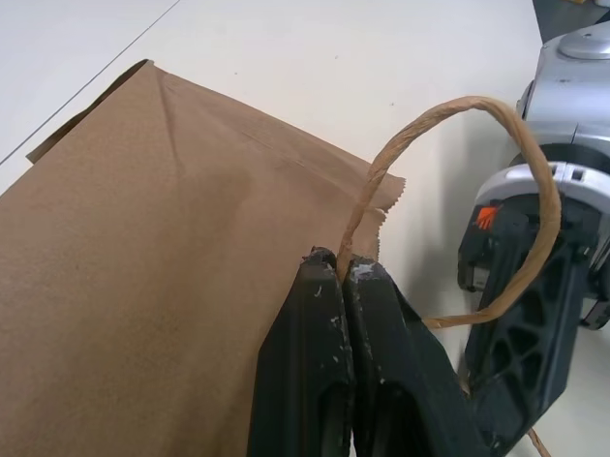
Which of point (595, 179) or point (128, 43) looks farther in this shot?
point (128, 43)

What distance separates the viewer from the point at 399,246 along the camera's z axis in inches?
8.49

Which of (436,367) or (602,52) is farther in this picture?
(602,52)

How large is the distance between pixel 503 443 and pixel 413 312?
7.0 centimetres

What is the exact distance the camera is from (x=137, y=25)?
37.2cm

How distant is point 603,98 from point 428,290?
4.47 inches

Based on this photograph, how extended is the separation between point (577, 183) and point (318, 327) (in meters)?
0.124

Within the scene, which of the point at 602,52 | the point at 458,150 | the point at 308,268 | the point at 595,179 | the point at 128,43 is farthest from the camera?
the point at 128,43

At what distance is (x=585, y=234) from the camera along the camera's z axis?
128mm

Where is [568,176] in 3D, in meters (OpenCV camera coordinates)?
(0.097, -0.019, 0.139)

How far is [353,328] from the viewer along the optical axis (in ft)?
0.217

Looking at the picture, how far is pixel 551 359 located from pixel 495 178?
8.2cm

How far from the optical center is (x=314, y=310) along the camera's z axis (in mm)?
68

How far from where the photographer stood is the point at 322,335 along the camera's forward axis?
0.063 m

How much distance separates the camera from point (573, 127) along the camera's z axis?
16.0 cm

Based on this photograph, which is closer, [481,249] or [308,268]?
[308,268]

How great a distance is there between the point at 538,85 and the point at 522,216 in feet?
0.253

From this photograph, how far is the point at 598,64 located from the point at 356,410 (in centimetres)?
19.3

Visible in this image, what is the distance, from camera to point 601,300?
0.153 meters

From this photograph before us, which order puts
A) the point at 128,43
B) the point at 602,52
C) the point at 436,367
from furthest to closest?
1. the point at 128,43
2. the point at 602,52
3. the point at 436,367

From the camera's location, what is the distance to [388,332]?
0.063m

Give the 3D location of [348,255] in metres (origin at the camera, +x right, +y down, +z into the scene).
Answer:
(0.010, 0.006, 0.087)

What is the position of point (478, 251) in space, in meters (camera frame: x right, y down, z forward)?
(0.070, 0.009, 0.153)
